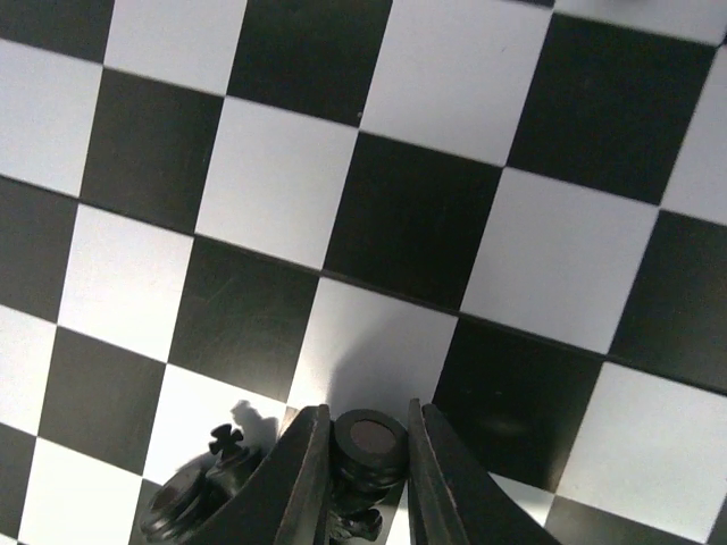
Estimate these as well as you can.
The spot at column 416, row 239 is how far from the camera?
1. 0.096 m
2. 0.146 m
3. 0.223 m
1
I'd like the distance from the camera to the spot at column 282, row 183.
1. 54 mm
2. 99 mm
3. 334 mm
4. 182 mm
2
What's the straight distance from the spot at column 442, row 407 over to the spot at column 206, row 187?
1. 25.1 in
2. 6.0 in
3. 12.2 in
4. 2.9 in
4
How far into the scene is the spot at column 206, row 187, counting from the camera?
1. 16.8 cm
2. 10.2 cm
2
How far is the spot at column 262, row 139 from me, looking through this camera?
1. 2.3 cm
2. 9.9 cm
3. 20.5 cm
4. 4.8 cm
2
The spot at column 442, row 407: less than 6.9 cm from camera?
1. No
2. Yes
1
